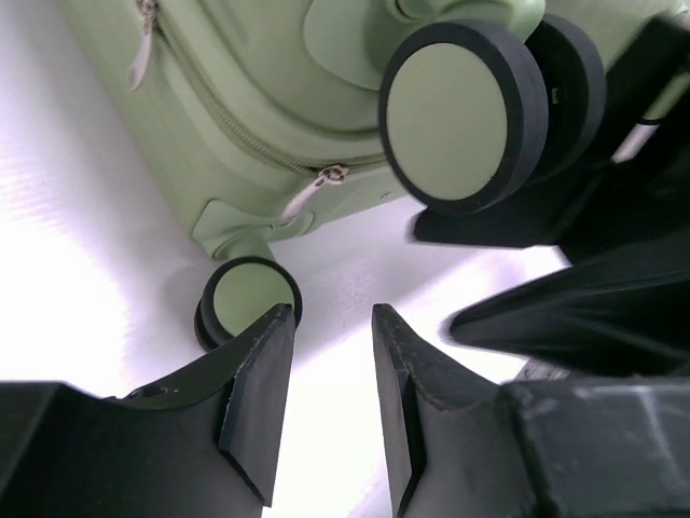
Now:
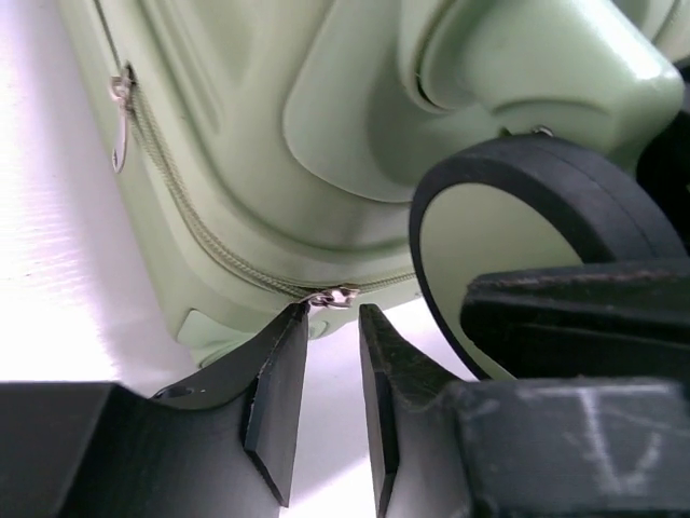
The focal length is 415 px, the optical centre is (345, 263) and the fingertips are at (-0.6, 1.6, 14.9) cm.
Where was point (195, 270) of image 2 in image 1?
[220, 159]
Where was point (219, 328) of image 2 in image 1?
[235, 214]
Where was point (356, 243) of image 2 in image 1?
[349, 126]
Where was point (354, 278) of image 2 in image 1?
[347, 159]
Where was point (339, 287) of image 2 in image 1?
[334, 166]
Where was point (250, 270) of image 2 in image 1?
[270, 152]
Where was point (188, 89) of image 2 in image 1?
[215, 6]
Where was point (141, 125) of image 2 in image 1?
[169, 39]
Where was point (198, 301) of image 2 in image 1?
[219, 189]
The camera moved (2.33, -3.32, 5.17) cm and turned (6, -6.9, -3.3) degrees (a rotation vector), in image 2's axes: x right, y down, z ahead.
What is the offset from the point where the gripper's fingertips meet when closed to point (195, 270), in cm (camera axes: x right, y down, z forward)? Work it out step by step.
Same point in image 1: (220, 159)
Lens distortion: small
Without the rotation = (220, 159) rotated by (-6, 6.9, 3.3) degrees = (279, 201)
Parallax in x = 279 − 195 = 84 px
Pixels from centre = 279 − 345 = -66 px
Depth = (focal length × move right − pixels from centre × move ahead) ÷ parallax = (415 × 2.33 − (-66) × 5.17) ÷ 84 = (966.95 − (-341.22)) ÷ 84 = 1308.17 ÷ 84 = 15.6 cm
Right of the camera = (x − centre x) × depth ÷ focal length = (195 − 345) × 15.6 ÷ 415 = -5.6 cm
Down from the camera = (y − centre y) × depth ÷ focal length = (270 − 263) × 15.6 ÷ 415 = 0.3 cm
Offset = (right, down, depth) − fingertips = (-5.6, 0.3, 15.6) − (-0.6, 1.6, 14.9) = (-5.0, -1.3, 0.7) cm
Between the fingers? no
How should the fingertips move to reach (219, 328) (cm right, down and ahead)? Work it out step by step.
Same point in image 1: (235, 214)
Lens distortion: small
Without the rotation = (235, 214) rotated by (-6, 6.9, 3.3) degrees = (289, 254)
Parallax in y = 254 − 328 = -74 px
Pixels from centre = 254 − 263 = -9 px
Depth = (focal length × move down − pixels from centre × move ahead) ÷ parallax = (415 × (-3.32) − (-9) × 5.17) ÷ (-74) = (-1377.8 − (-46.53)) ÷ (-74) = -1331.27 ÷ (-74) = 18.0 cm
Right of the camera = (x − centre x) × depth ÷ focal length = (219 − 345) × 18.0 ÷ 415 = -5.5 cm
Down from the camera = (y − centre y) × depth ÷ focal length = (328 − 263) × 18.0 ÷ 415 = 2.8 cm
Offset = (right, down, depth) − fingertips = (-5.5, 2.8, 18.0) − (-0.6, 1.6, 14.9) = (-4.9, 1.2, 3.1) cm
Between the fingers? no
